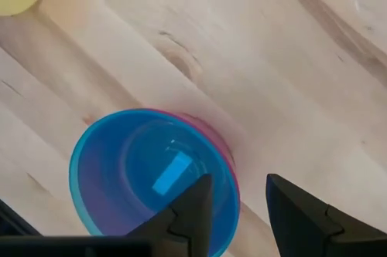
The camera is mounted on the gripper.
Input: With a tolerance of 4 cm, is the gripper pointed at the blue bowl located at (147, 174)? True or false?
Output: false
Input: fingertips to the blue bowl located at (147, 174), forward component along the gripper's pointing direction only? Report lengths in cm.
Output: approx. 8.8 cm
